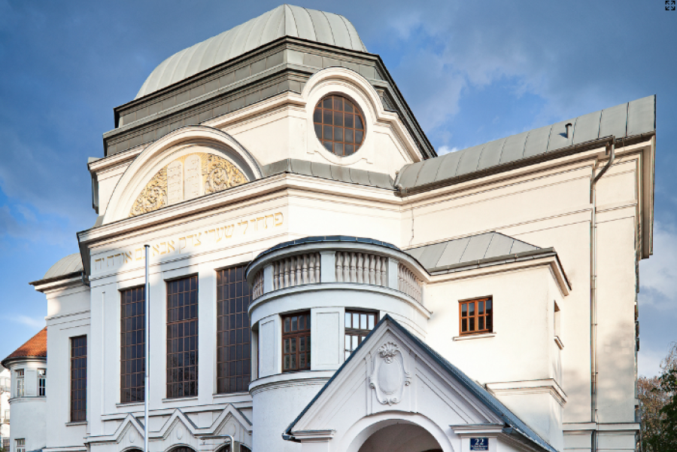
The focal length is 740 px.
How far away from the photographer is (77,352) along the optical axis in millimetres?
29891

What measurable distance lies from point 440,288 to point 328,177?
5919 mm

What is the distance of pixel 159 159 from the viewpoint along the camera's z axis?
26.3 metres

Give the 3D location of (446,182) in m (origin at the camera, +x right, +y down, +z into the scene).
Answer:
(3.42, -1.37, 23.48)

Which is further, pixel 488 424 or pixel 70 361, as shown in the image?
pixel 70 361

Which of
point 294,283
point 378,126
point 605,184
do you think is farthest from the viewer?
point 378,126

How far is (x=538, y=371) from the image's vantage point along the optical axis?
17875 mm

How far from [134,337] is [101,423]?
3.15 meters

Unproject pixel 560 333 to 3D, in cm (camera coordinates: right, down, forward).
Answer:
(612, 296, 2047)

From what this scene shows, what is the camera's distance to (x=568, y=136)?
2233 cm

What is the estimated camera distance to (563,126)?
23.1 metres

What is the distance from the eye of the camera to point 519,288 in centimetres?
1867

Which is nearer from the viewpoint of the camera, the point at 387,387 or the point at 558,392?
the point at 387,387

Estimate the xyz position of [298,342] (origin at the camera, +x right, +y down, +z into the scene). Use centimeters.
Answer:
(-95, 273, 1739)

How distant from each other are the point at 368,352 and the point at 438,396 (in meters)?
1.36

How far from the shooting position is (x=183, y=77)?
2873 cm

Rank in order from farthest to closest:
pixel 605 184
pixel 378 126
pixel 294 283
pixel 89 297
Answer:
pixel 89 297 > pixel 378 126 > pixel 605 184 > pixel 294 283

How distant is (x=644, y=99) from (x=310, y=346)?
13.2 m

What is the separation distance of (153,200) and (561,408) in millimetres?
15211

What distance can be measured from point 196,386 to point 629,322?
518 inches

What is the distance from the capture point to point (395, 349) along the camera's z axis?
1167 centimetres

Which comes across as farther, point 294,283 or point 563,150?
point 563,150

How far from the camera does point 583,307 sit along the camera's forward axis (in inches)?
805
